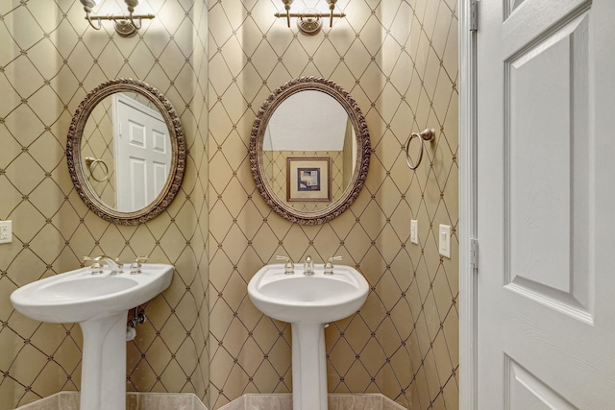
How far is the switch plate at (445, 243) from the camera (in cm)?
120.5
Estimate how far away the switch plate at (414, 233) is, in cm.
152.8
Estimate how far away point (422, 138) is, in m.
1.309
